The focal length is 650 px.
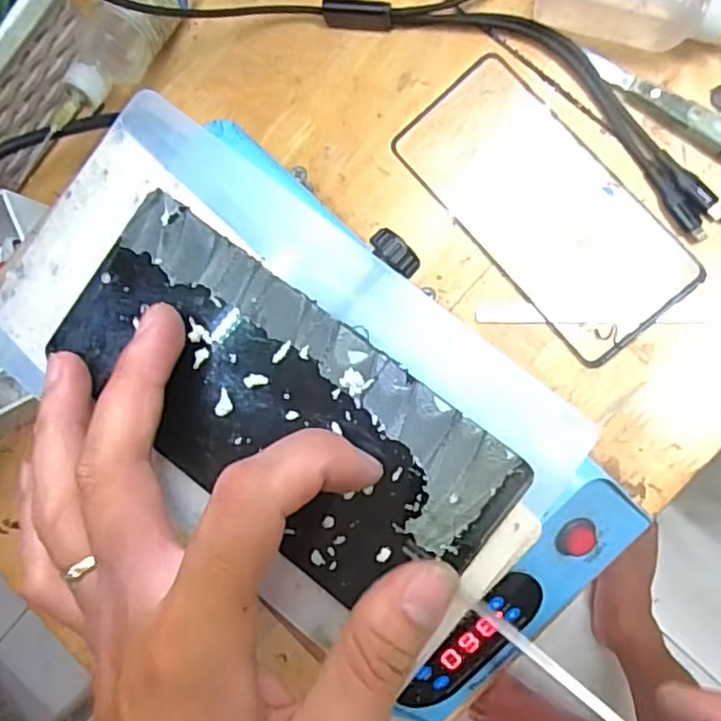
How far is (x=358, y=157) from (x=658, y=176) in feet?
0.484

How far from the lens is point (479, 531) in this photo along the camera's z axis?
0.194 meters

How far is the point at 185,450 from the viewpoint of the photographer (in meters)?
0.213

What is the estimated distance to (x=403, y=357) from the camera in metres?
0.201

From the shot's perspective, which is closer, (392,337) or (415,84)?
(392,337)

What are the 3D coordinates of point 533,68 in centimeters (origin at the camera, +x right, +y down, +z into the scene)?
(8.6, -14.6, 32.5)

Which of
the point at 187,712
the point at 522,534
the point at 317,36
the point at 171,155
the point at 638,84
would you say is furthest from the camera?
the point at 317,36

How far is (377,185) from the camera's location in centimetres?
33.8

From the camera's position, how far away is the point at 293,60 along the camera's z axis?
34.4 cm

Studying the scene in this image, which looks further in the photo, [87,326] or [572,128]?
[572,128]

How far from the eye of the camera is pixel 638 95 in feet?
1.013

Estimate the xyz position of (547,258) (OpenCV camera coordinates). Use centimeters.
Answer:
(9.3, -5.1, 32.4)

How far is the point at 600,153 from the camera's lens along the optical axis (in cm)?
31.8

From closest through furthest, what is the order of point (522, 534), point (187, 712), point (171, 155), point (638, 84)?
point (187, 712) → point (522, 534) → point (171, 155) → point (638, 84)

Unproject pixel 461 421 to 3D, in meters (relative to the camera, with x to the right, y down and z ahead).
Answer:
(0.030, 0.019, 0.197)

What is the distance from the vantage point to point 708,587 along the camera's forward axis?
96.4cm

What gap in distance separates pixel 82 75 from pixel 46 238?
0.418 ft

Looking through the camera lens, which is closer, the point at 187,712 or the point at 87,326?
the point at 187,712

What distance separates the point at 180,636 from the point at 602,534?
176 millimetres

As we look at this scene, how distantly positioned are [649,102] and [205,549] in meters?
0.283

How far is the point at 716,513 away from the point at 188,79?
947mm

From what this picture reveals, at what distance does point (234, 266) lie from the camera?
20.9 centimetres

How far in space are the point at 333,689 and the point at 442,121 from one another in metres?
0.266
